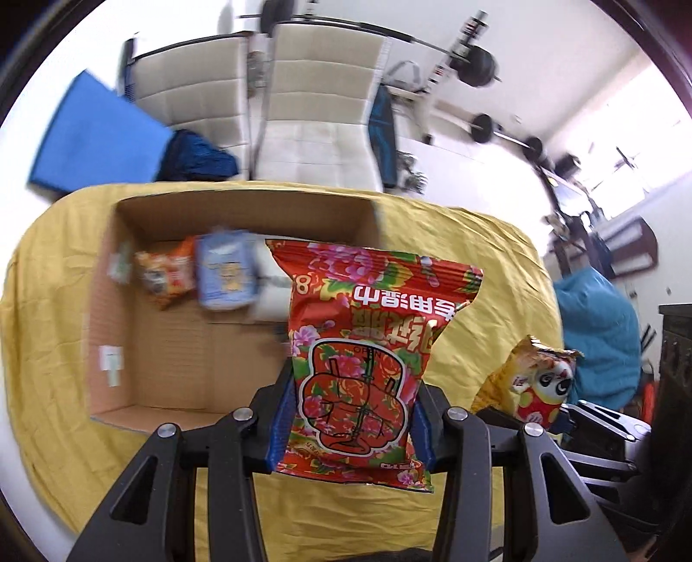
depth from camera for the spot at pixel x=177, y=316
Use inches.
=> 11.7
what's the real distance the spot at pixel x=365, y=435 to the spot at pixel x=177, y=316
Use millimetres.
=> 308
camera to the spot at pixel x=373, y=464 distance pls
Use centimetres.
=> 9.8
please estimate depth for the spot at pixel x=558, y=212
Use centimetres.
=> 176.1
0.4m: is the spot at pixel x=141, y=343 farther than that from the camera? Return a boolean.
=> False
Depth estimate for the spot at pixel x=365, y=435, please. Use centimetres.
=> 9.7
